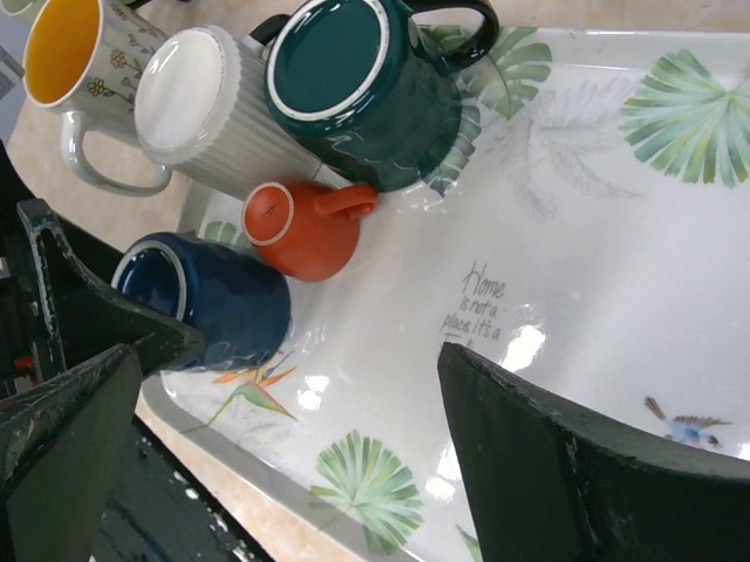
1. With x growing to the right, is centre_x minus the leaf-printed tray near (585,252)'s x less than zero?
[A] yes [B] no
A
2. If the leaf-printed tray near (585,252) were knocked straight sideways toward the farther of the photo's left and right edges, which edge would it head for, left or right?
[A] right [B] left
B
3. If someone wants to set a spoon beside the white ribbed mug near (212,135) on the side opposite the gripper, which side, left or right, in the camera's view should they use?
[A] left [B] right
A
